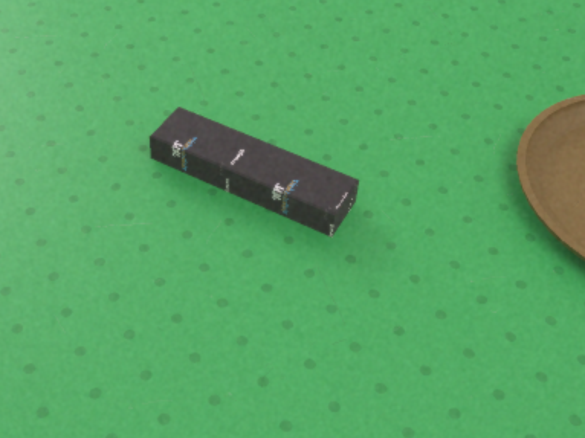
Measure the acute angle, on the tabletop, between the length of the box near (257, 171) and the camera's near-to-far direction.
approx. 66 deg
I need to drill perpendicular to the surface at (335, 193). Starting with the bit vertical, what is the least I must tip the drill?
approx. 1 deg
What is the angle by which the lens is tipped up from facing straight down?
approx. 42 deg
